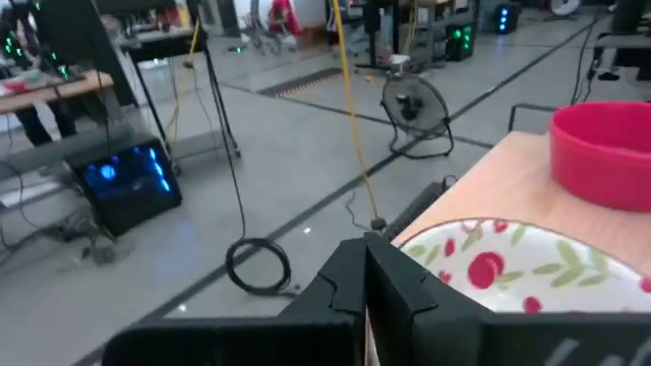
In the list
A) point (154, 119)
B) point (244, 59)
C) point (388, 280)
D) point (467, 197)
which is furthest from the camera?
point (244, 59)

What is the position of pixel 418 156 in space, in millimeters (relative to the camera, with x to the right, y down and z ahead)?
(639, -216, 2333)

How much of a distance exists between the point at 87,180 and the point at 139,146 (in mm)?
319

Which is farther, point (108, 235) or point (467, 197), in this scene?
point (108, 235)

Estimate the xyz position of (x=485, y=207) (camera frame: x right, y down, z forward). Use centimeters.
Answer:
(13.3, 1.8, 27.6)

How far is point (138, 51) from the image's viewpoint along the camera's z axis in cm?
212.4

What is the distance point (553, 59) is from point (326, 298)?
5010mm

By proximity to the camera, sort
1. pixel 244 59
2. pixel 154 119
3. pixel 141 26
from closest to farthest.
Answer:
pixel 141 26
pixel 154 119
pixel 244 59

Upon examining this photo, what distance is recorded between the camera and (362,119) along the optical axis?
9.892 ft

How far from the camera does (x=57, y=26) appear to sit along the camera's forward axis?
192.4cm

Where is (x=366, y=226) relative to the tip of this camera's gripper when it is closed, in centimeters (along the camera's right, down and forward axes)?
(19.6, 19.5, 166.7)

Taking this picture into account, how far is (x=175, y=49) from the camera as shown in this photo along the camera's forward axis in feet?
7.016

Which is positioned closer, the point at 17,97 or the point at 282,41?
the point at 17,97

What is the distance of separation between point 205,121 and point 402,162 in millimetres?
2031

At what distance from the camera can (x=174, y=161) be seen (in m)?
2.539

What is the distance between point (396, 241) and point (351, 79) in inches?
163.36

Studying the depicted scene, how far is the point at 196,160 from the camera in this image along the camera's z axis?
8.801ft

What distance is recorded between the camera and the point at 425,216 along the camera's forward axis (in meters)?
0.278

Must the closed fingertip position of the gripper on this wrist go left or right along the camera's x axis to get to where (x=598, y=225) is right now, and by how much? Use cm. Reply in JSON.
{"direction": "right", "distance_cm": 19.3}

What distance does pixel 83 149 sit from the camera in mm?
1832

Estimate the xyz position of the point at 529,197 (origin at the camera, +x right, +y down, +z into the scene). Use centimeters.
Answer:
(17.3, 1.0, 28.2)

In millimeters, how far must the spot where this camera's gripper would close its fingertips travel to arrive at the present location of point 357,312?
50

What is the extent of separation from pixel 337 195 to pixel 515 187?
1.755m

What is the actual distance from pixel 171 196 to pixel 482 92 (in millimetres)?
2989

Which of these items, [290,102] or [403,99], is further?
[290,102]

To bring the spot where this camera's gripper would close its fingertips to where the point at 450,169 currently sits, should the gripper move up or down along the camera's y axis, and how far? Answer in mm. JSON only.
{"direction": "up", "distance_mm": 132}

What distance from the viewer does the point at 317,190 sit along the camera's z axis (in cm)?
211.5
